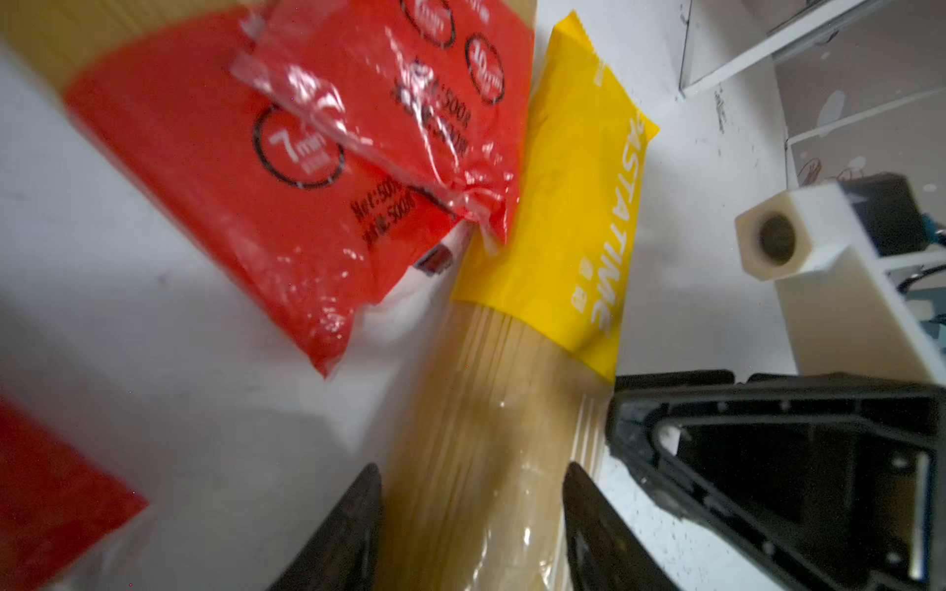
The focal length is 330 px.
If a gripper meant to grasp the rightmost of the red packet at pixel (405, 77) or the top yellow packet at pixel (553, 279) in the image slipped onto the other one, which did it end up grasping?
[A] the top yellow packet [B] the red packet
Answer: [B]
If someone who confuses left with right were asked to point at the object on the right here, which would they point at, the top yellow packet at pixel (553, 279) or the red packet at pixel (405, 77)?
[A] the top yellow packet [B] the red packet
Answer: [B]
